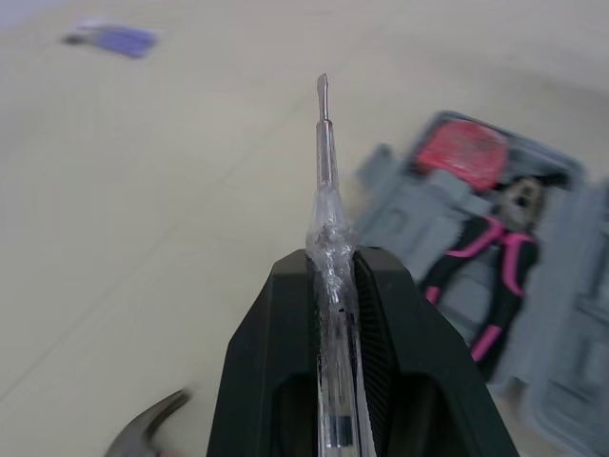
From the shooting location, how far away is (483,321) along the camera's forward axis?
0.22 m

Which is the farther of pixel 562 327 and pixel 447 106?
pixel 447 106

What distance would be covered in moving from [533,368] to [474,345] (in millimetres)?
32

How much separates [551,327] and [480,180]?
0.368 ft

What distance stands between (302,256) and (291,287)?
19mm

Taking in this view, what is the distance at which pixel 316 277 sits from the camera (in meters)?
0.09

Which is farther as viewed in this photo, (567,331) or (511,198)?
(511,198)

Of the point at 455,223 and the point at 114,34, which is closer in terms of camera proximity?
the point at 455,223

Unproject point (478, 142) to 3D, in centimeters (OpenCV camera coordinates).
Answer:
(14.1, -6.9, 29.7)

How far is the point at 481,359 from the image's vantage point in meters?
0.21

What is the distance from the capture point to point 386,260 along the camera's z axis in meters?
0.08

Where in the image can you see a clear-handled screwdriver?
(328, 239)

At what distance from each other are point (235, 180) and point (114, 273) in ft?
0.39

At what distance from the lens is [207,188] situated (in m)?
0.31

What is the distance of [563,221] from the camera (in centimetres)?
25.5

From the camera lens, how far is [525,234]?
0.809 feet

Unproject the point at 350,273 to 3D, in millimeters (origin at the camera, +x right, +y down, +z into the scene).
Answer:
(11, 10, 87)

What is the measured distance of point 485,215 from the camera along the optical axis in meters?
0.26
